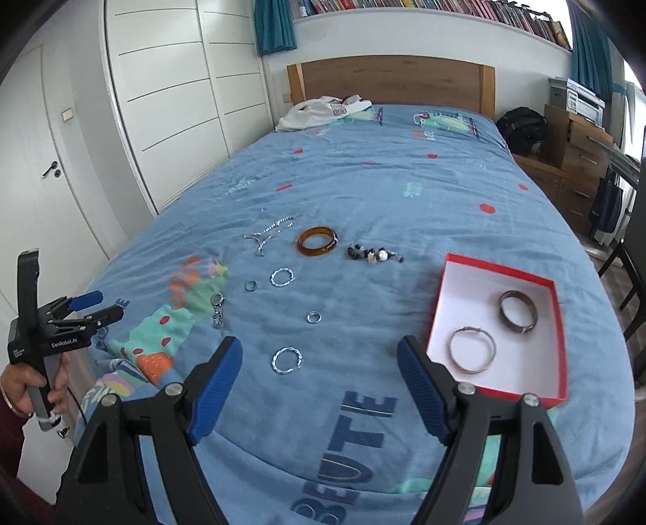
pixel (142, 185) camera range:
37.6 inches
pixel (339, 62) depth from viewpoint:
52.3 inches
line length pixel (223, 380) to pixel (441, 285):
12.6 inches
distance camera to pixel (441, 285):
12.7 inches
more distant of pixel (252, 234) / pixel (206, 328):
Pixel (252, 234)
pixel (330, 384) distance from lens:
10.8 inches
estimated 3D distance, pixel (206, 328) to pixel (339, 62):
75.6 inches
